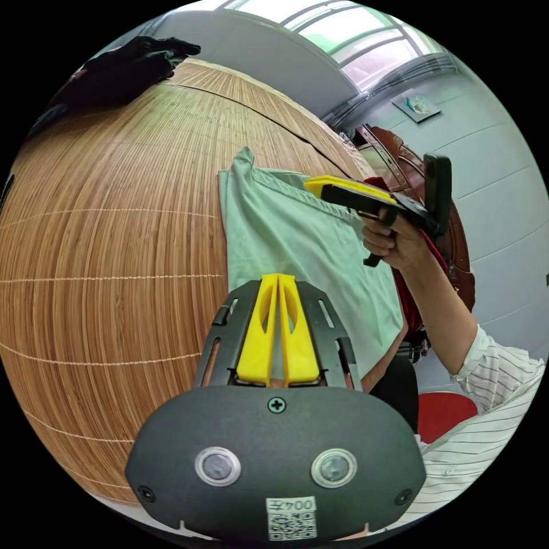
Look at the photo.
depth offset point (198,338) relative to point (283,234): -10 centimeters
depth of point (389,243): 18 centimeters
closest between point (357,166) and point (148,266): point (148,266)
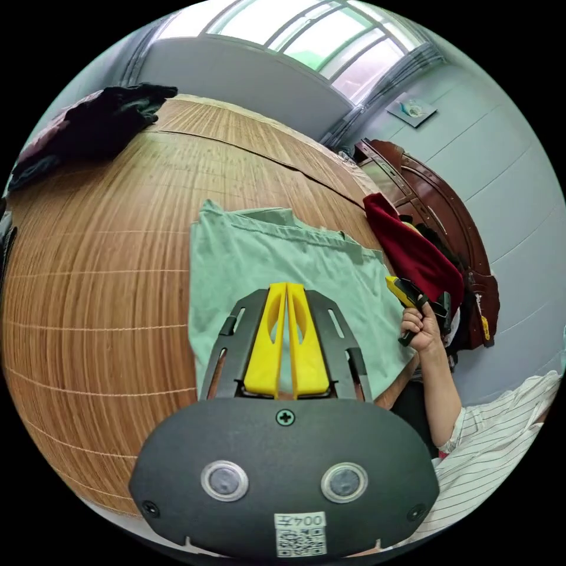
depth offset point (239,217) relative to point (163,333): 13 centimeters
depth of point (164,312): 18 centimeters
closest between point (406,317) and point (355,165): point (406,317)
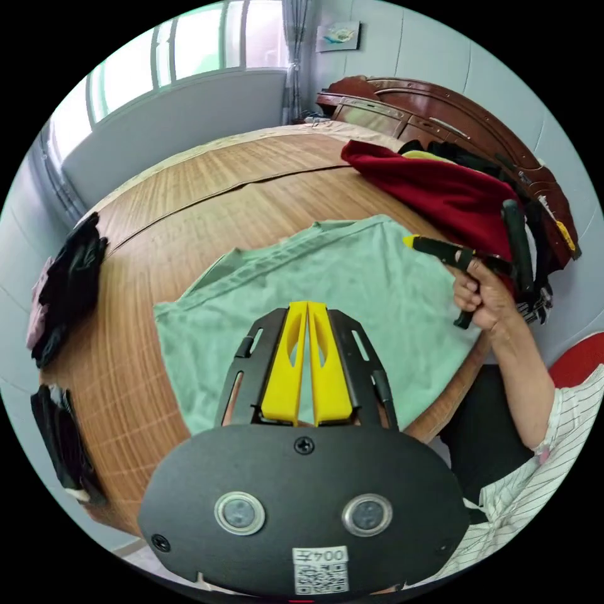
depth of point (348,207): 48 centimeters
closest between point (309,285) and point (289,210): point (309,285)
